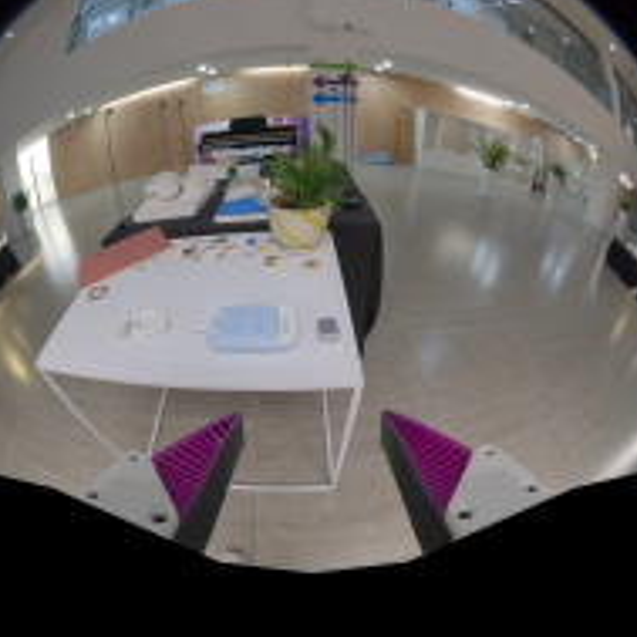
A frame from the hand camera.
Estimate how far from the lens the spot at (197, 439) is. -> 0.4 ft
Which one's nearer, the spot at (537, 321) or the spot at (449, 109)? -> the spot at (537, 321)
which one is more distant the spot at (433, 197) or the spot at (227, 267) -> the spot at (433, 197)
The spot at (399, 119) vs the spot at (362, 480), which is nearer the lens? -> the spot at (362, 480)
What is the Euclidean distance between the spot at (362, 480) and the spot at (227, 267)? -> 3.2 ft
